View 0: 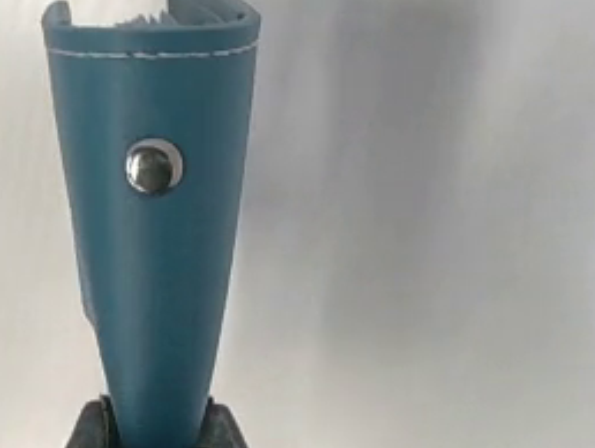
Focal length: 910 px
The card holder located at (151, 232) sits 10.3 cm from the camera.
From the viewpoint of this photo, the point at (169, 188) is 10.0 cm away.
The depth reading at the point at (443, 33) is 20.9 cm.
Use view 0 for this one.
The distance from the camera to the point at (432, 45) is 21.0 cm.
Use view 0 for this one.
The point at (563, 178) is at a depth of 20.9 cm.
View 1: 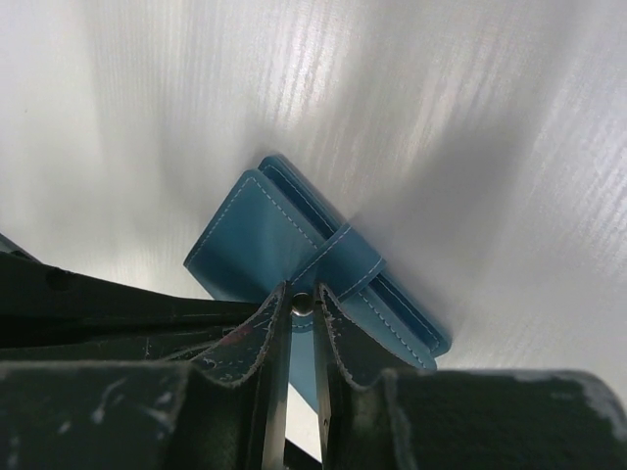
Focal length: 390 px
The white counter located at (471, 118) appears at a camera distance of 11.6 cm.
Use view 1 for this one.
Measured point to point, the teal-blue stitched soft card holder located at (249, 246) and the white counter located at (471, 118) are 9.5 cm apart.
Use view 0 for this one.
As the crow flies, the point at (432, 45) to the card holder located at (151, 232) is 12.4 cm.
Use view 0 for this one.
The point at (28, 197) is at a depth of 24.7 cm.
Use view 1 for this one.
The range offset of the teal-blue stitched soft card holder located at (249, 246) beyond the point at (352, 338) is 6.9 cm.
